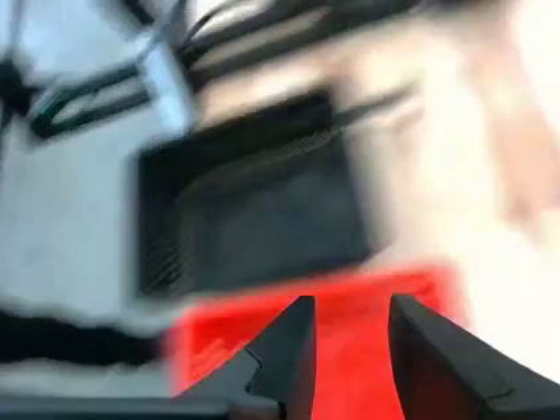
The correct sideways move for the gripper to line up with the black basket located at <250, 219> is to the left.
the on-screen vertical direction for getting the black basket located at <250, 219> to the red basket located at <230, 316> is down
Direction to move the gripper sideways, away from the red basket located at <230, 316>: right.
